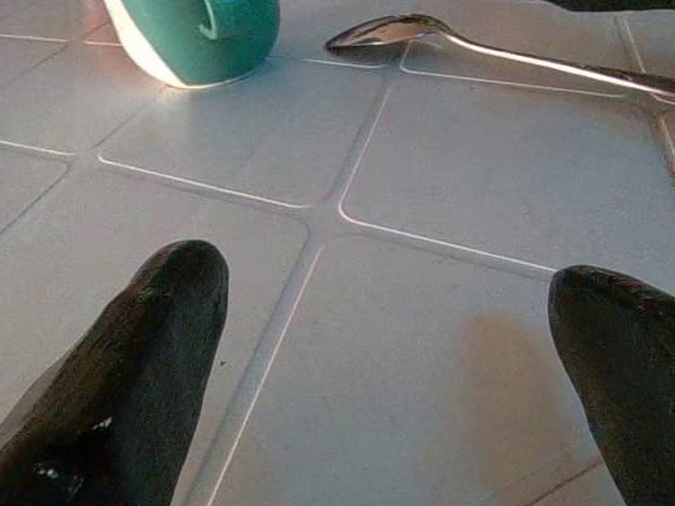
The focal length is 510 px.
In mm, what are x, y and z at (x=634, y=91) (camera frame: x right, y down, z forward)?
(118, -64, 192)

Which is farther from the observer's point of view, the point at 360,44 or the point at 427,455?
the point at 360,44

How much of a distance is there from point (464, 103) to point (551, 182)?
0.194 feet

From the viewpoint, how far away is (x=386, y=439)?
10.5 centimetres

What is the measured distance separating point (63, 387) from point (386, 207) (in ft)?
0.368

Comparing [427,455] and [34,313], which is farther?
[34,313]

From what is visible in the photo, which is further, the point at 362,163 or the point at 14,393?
the point at 362,163

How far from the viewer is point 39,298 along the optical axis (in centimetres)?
14.8

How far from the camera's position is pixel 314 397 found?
0.114m

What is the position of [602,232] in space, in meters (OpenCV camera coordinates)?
(0.075, -0.006, 0.139)

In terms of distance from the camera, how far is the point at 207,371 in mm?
92

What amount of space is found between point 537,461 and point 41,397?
0.286 feet

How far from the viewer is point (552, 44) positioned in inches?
9.03

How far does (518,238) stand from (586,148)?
0.054m

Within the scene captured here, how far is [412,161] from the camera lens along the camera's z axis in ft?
0.572

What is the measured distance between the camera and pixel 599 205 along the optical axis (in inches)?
5.78

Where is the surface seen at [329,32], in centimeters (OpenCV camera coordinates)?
(-0.4, -12.2, 27.2)

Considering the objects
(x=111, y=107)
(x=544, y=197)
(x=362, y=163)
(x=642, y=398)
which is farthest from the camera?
(x=111, y=107)

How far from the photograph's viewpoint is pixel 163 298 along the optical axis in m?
0.077

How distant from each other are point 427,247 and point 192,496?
0.281 feet

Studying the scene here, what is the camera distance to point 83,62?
286mm

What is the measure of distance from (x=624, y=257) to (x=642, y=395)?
0.072 meters

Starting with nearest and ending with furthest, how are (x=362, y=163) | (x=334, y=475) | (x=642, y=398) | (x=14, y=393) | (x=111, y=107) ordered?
1. (x=642, y=398)
2. (x=334, y=475)
3. (x=14, y=393)
4. (x=362, y=163)
5. (x=111, y=107)
